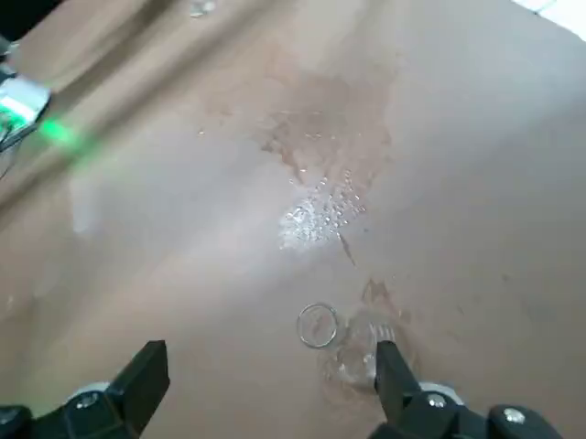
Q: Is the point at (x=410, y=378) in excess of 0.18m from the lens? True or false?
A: False.
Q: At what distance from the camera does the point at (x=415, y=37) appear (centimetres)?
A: Somewhere near 56cm.
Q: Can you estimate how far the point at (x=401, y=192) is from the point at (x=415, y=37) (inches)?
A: approx 11in
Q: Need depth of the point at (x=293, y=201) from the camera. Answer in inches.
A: Looks like 21in.
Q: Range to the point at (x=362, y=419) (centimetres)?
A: Depth: 37cm.
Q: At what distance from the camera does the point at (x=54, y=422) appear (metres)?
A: Roughly 0.09m.
